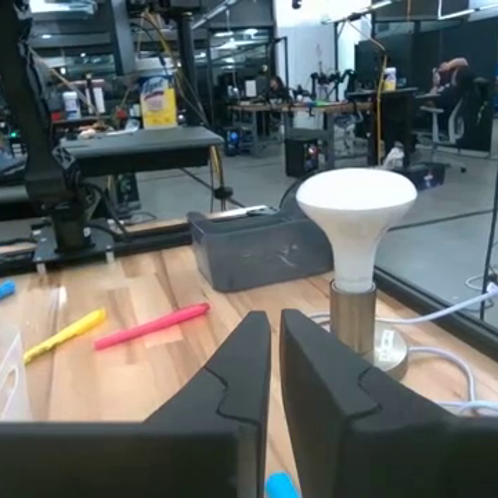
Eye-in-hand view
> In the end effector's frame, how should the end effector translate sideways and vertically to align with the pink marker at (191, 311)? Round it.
left 6 centimetres, down 19 centimetres
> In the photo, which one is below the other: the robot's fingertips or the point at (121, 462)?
the point at (121, 462)
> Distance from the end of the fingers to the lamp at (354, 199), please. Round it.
25 centimetres
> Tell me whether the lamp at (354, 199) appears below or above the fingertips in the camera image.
above
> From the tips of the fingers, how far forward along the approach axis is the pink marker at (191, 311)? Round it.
37 centimetres
